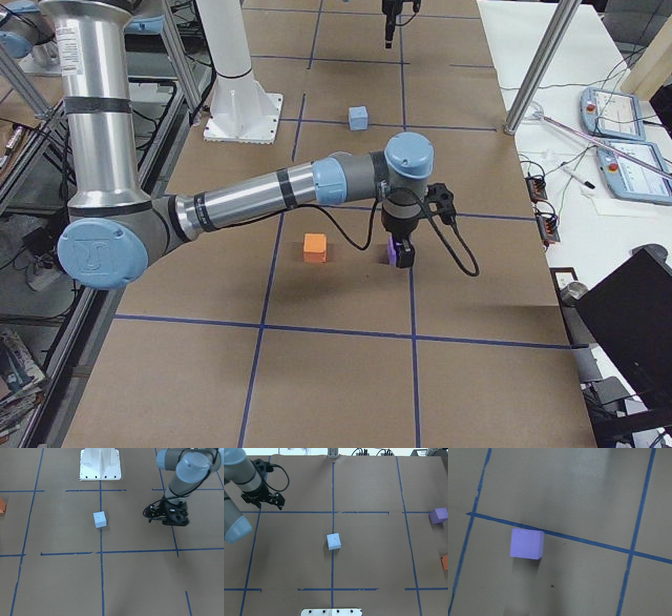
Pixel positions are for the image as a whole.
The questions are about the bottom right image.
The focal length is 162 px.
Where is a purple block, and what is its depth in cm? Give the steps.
Location: (526, 544)
Edges: (525, 558), (528, 529)
Size in pixels = sqrt((528 - 525)^2 + (558 - 529)^2) = 29 px
Actual size ≈ 6.0 cm
Depth = focal length * actual size / size in pixels = 162 * 6.0 / 29 = 33.5 cm
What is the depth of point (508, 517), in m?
0.400
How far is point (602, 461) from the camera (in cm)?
39.8
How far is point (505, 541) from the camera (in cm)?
39.8
